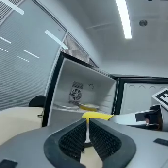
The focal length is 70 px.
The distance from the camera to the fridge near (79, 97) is 56 centimetres.
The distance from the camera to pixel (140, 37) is 191 centimetres.
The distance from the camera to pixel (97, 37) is 249 centimetres.
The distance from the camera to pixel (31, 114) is 60 centimetres.
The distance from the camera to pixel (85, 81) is 60 centimetres.
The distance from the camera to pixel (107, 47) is 303 centimetres.
